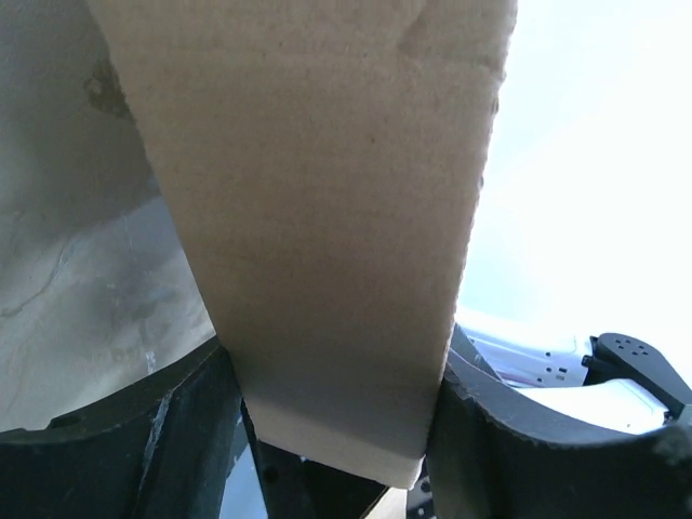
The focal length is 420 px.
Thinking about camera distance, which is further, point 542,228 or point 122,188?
point 542,228

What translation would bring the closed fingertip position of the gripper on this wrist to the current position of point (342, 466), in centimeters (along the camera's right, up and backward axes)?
(0.4, -4.8, -0.1)

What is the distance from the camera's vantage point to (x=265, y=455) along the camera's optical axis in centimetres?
19.3

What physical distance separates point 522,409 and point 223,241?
0.067 m

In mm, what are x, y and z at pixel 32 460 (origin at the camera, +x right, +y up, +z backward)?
(-35, -21, -45)

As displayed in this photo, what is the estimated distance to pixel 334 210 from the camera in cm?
7.4

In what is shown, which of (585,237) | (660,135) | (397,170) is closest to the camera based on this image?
(397,170)

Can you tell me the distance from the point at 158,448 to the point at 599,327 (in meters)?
0.872

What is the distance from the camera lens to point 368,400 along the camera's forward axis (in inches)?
4.38

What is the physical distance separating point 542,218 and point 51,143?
75.1 cm

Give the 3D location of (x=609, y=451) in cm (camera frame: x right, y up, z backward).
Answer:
(2.5, -1.8, -4.0)

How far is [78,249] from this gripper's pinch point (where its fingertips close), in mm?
123

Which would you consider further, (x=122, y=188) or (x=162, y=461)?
(x=122, y=188)

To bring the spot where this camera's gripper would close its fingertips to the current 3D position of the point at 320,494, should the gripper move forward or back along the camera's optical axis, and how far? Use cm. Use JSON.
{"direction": "forward", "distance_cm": 4.7}

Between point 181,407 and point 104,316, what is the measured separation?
15.4 centimetres

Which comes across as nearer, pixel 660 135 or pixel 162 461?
pixel 162 461

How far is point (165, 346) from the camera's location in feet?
0.871

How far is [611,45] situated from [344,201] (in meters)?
0.770

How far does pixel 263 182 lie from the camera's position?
74 millimetres

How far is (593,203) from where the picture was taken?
72.4 cm

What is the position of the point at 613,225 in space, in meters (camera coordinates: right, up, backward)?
(0.453, 0.065, -0.726)

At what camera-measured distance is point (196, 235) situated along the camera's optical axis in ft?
0.292

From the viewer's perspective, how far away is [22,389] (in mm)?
172

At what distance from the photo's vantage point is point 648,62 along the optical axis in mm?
638

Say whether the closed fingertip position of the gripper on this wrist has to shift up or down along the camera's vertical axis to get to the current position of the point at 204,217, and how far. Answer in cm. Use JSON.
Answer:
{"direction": "up", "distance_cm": 3.3}

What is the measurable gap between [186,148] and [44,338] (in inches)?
6.05

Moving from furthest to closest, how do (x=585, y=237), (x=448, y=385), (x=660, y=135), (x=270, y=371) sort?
(x=585, y=237) > (x=660, y=135) > (x=270, y=371) > (x=448, y=385)
